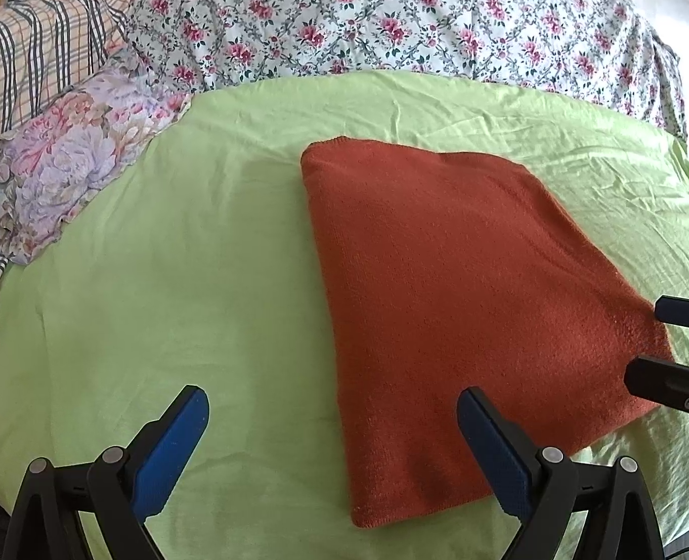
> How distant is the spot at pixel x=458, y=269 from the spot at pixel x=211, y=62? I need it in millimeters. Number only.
615
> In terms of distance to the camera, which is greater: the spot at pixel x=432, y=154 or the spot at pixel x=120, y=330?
spot at pixel x=432, y=154
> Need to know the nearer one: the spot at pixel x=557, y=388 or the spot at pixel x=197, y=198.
spot at pixel x=557, y=388
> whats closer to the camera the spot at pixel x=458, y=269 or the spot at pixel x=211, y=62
spot at pixel x=458, y=269
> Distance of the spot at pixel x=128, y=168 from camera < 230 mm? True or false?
False
